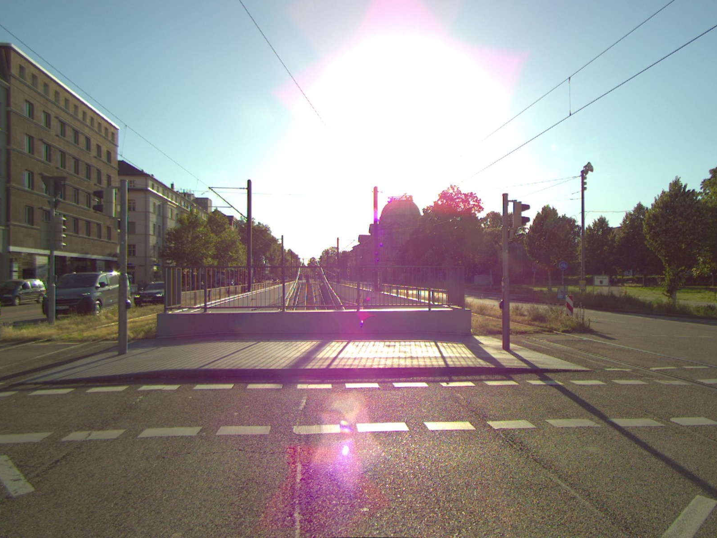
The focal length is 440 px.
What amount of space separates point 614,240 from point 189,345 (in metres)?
80.3

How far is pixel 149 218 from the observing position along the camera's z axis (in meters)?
72.0

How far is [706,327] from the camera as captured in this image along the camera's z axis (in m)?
14.1

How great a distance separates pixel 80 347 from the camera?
940cm

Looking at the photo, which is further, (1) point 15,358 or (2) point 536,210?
(2) point 536,210

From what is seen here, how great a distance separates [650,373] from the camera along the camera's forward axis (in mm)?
7149

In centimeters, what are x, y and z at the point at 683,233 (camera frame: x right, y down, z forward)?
(1851, -193, 2452)

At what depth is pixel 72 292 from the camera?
749 inches

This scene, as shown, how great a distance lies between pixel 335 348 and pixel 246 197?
21.0 metres

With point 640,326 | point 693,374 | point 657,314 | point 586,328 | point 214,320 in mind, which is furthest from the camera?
point 657,314

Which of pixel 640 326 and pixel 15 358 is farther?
pixel 640 326

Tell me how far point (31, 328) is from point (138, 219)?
64.3 metres

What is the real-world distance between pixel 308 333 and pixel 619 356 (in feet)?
21.7

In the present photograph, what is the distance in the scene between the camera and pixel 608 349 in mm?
9200

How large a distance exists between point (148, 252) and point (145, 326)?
217 ft

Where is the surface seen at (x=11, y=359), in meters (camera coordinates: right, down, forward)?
(-6.28, 1.57, 8.22)

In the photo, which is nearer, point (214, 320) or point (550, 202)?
point (214, 320)

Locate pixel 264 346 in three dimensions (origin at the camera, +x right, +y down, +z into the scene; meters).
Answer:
(-1.81, 1.43, 8.52)

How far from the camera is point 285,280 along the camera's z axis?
39.0 feet

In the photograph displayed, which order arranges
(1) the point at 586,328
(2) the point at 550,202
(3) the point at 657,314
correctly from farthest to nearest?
(2) the point at 550,202, (3) the point at 657,314, (1) the point at 586,328

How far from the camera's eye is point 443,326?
12.1 meters

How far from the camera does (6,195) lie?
3832 centimetres

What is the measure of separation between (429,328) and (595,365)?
16.0ft
